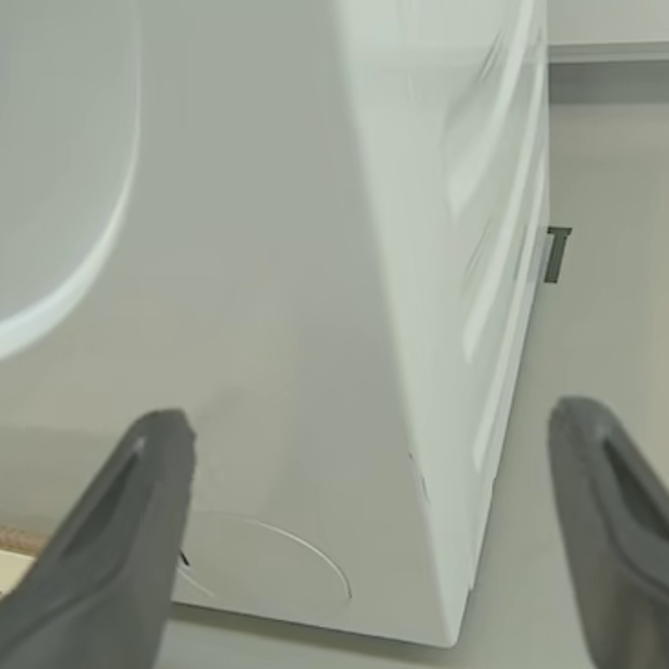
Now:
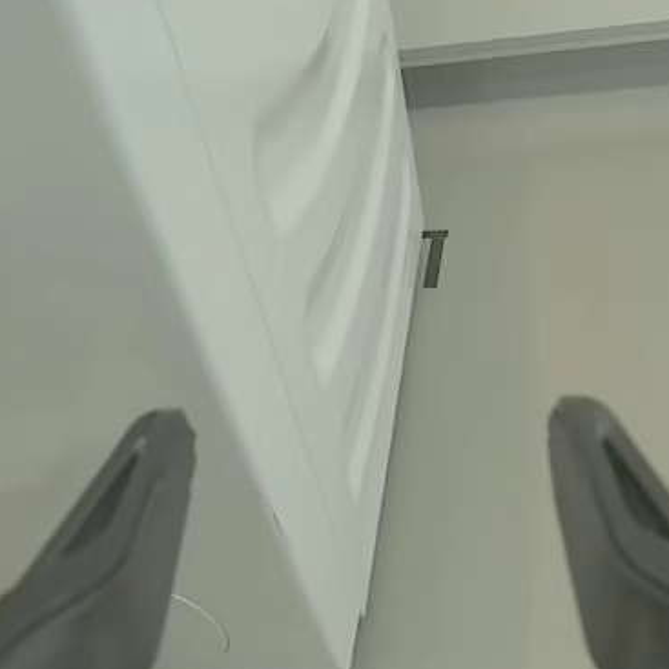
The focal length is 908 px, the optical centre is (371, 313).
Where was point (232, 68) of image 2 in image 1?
[437, 59]
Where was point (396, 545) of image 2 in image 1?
[506, 527]
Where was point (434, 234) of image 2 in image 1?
[558, 230]
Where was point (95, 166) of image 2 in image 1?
[332, 143]
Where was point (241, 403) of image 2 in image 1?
[414, 374]
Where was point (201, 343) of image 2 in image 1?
[392, 314]
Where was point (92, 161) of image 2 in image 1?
[330, 138]
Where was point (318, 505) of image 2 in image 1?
[453, 478]
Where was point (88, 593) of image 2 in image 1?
on the gripper
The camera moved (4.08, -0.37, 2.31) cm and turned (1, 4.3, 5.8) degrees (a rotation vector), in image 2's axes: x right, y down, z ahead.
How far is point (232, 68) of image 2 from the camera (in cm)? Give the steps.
Same point in image 1: (437, 59)
Lens distortion: small
With the camera's turn undone = (437, 59) rotated by (-1, -4.3, -5.8) degrees = (344, 74)
Shift in x = 344 - 232 = 112 px
Pixels from centre = 344 - 371 = -27 px
Depth = (focal length · move right - pixels from centre · move ahead) / shift = (908 · 4.08 - (-27) · 2.31) / 112 = (3704.64 - (-62.37)) / 112 = 3767.01 / 112 = 33.6 cm
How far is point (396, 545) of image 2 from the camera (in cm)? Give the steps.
Same point in image 1: (506, 527)
Lens distortion: small
With the camera's turn undone = (506, 527) rotated by (-1, -4.3, -5.8) degrees = (459, 530)
Shift in x = 459 - 396 = 63 px
Pixels from centre = 459 - 371 = 88 px
Depth = (focal length · move right - pixels from centre · move ahead) / shift = (908 · 4.08 - 88 · 2.31) / 63 = (3704.64 - 203.28) / 63 = 3501.36 / 63 = 55.6 cm
